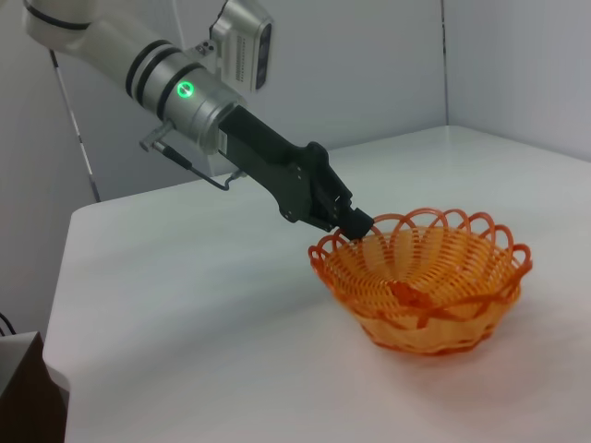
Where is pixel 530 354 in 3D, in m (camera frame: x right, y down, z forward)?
(0.134, 0.077, 0.330)

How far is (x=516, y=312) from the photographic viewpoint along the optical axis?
0.373 meters

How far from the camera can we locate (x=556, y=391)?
0.977 feet

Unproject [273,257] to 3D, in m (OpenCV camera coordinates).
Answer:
(-0.026, 0.032, 0.515)

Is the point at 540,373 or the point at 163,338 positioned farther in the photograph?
the point at 163,338

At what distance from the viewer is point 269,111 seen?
81.8 centimetres

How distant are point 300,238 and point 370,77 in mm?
392

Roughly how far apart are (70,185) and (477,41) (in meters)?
0.664

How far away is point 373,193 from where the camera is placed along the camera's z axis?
2.106 ft

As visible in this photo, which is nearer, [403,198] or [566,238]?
[566,238]

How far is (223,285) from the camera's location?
18.78 inches

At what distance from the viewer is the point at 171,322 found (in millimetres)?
429

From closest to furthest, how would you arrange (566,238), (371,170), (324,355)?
(324,355)
(566,238)
(371,170)

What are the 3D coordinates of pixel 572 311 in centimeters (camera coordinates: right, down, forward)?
(17.5, 5.7, 36.4)

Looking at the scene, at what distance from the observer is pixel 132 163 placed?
0.913 m

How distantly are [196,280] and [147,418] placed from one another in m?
0.179

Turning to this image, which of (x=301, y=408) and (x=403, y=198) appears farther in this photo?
(x=403, y=198)

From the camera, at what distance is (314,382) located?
1.100ft

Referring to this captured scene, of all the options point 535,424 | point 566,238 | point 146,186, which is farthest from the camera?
point 146,186

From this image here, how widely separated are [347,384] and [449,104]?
0.654 meters

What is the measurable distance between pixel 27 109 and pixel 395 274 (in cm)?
70.2

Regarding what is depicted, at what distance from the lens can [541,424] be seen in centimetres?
27.8

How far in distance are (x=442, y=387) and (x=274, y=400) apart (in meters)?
0.096
